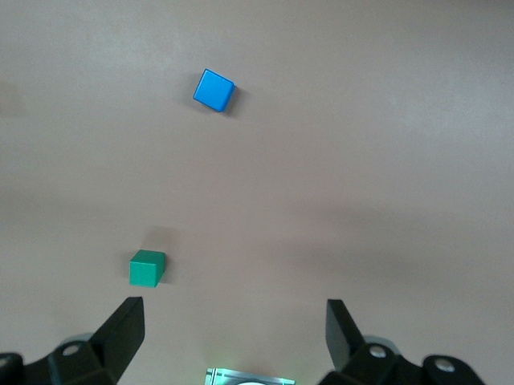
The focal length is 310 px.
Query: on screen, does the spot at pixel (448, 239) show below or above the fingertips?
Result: above
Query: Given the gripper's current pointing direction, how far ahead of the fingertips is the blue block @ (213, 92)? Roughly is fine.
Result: 13 inches
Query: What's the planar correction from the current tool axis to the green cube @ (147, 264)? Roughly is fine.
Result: 7 inches left; 4 inches down
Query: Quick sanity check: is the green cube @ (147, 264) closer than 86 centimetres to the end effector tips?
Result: yes
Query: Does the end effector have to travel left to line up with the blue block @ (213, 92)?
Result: yes
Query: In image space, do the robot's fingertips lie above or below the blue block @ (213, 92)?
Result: below
